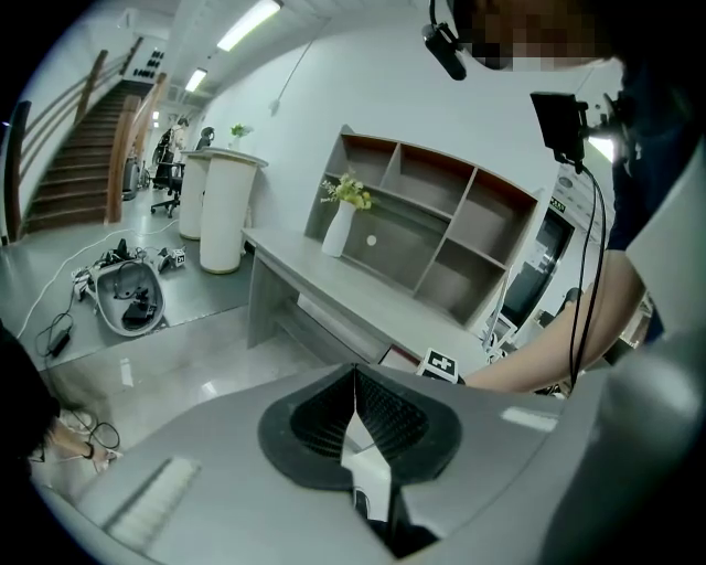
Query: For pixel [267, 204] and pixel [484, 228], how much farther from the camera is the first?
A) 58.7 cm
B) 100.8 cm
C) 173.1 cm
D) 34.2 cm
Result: A
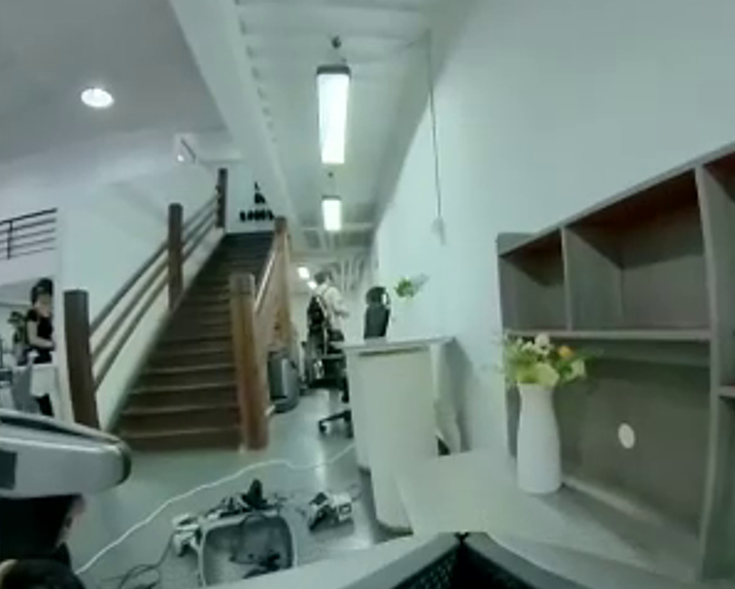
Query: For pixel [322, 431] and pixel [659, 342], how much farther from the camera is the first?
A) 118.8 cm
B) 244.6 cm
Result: B
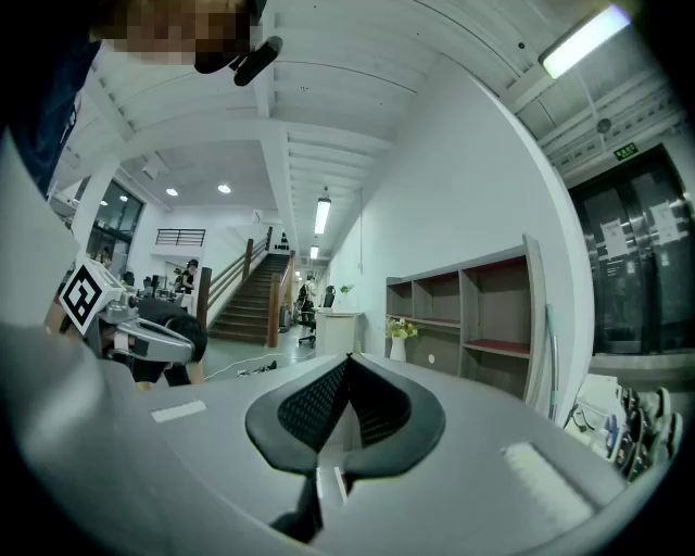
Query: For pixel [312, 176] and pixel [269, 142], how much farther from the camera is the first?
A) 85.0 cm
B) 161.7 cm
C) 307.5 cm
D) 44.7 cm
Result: A
